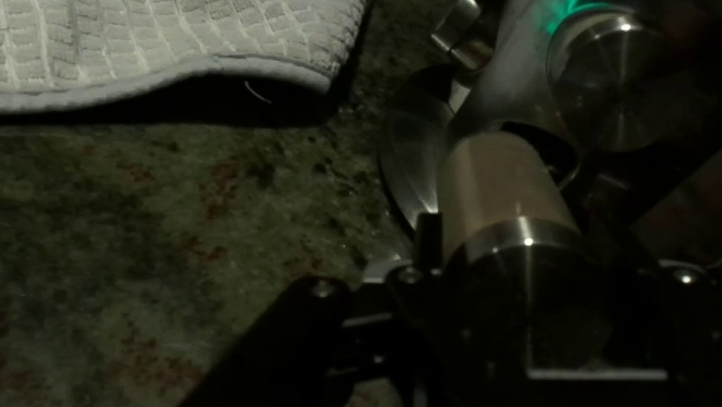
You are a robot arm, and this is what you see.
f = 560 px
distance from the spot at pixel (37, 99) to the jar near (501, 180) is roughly 19.4 cm
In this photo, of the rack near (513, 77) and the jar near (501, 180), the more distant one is the rack.
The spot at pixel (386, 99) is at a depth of 35.4 cm.
